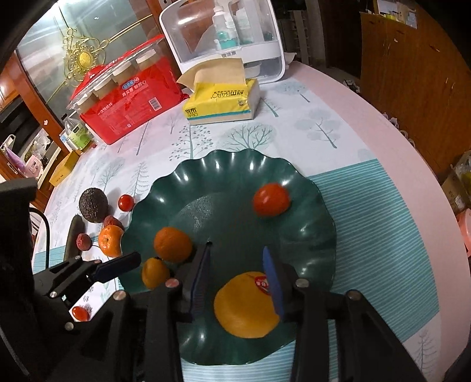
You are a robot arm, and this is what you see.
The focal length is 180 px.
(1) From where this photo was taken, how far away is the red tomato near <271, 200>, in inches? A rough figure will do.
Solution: roughly 7in
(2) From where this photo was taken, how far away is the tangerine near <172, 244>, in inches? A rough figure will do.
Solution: roughly 7in
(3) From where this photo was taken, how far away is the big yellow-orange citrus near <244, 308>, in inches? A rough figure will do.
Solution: roughly 4in
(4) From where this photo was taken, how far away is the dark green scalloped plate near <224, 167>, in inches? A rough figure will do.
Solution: roughly 9in
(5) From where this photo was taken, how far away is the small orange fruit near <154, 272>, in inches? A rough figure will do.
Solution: roughly 6in
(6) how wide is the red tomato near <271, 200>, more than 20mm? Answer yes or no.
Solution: yes
